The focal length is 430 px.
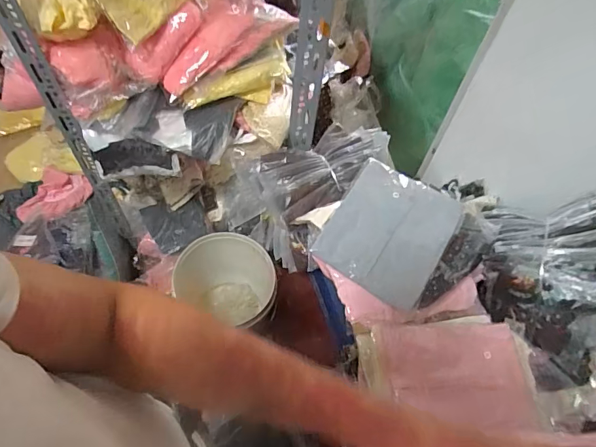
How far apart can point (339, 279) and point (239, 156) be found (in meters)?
0.389

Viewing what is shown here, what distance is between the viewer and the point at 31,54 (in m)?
0.796

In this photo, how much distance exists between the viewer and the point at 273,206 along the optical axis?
3.270ft

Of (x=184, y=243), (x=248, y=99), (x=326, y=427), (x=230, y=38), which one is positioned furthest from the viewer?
(x=184, y=243)

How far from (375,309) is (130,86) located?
2.215 feet

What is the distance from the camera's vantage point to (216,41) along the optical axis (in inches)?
35.43

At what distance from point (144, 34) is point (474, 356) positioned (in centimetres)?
89.2

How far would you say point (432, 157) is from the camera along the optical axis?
1.436m

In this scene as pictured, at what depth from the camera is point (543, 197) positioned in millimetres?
1355

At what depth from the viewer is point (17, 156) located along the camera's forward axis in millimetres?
1754

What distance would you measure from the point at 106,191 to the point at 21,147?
34.08 inches

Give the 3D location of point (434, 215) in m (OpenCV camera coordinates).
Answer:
(0.252, -0.017, 0.846)

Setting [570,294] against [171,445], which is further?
[570,294]

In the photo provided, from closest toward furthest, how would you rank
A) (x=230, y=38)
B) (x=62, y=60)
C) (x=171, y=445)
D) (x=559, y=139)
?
(x=171, y=445) → (x=62, y=60) → (x=230, y=38) → (x=559, y=139)

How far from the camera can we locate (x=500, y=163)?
54.26 inches

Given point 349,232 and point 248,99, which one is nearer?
point 349,232

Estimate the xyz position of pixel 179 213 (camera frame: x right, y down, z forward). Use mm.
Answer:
(-423, -36, 1466)

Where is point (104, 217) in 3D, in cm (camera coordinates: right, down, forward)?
(-65.9, -2.1, 137.5)

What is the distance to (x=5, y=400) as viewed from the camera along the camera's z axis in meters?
0.216

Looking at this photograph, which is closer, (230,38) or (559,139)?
(230,38)

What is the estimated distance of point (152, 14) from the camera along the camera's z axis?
0.851 metres

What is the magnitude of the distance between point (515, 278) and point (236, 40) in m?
0.777

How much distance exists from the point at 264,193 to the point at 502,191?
2.629ft
